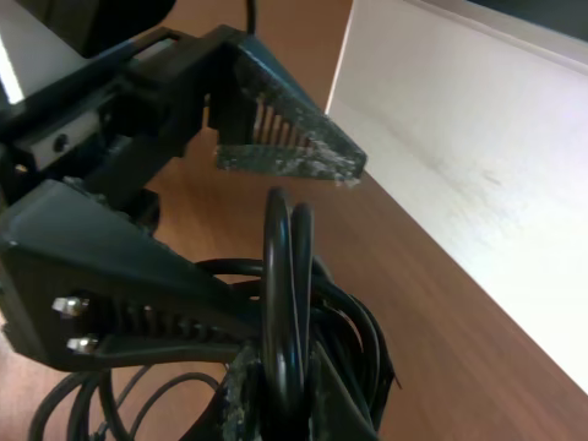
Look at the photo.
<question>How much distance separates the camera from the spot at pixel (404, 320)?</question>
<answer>61.1cm</answer>
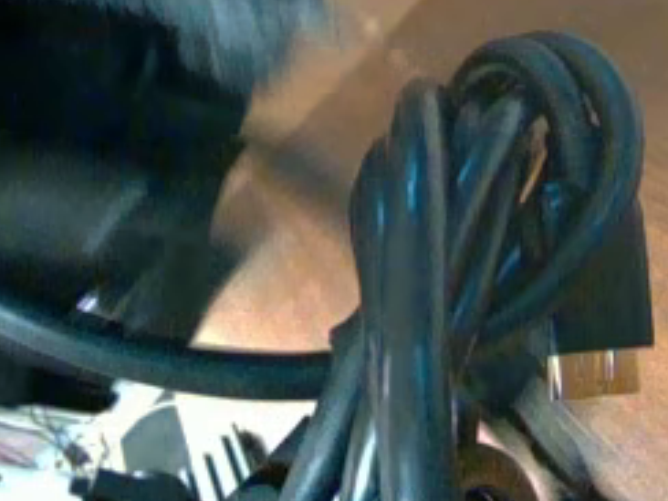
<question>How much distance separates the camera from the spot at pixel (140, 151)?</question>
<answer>16.4cm</answer>
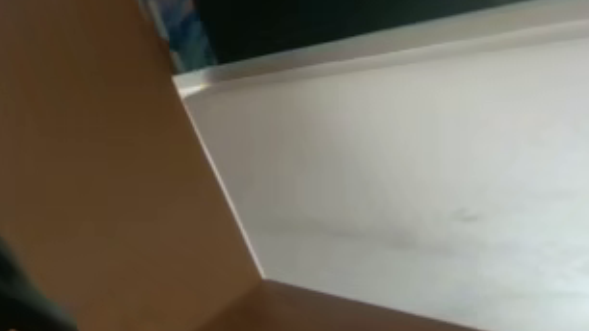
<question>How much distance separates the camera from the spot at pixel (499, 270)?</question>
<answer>71.5cm</answer>
